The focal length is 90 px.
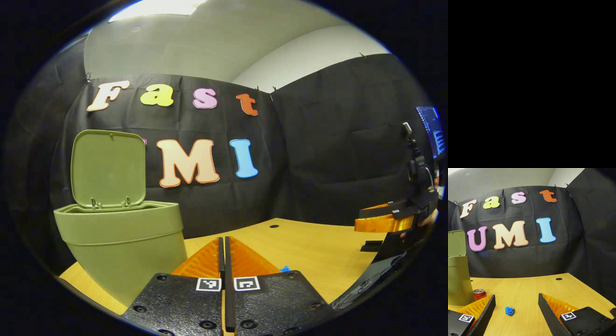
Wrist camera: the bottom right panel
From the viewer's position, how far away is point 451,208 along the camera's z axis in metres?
0.82

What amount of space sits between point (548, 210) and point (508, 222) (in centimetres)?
48.0

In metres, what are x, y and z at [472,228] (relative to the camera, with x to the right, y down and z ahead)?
(-0.715, -0.373, 0.942)

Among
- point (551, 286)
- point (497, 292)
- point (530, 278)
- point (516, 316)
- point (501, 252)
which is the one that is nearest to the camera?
point (516, 316)

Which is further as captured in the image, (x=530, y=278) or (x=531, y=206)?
(x=531, y=206)

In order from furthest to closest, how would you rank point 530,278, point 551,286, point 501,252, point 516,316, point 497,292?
point 501,252 > point 530,278 > point 551,286 > point 497,292 > point 516,316

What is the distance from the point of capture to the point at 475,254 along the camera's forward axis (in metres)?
0.91

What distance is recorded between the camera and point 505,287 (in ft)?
1.94

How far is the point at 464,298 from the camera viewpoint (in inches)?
11.26

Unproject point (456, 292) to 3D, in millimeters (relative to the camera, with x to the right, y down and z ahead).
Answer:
(-331, 202, 261)

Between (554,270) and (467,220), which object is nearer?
(554,270)

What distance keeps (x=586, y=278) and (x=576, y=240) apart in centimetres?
47.8

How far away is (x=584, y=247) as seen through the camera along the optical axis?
0.88 metres

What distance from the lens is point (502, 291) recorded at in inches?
20.48

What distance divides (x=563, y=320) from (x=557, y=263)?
2.726 ft

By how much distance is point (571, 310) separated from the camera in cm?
8.5

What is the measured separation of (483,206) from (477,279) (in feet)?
3.48

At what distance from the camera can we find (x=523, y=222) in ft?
3.03

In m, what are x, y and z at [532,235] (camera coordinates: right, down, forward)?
(0.003, -0.187, 0.898)

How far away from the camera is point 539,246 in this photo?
2.884ft

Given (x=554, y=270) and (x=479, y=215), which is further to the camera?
(x=479, y=215)

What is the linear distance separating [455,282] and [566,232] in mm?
1000

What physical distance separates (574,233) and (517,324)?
0.99 meters
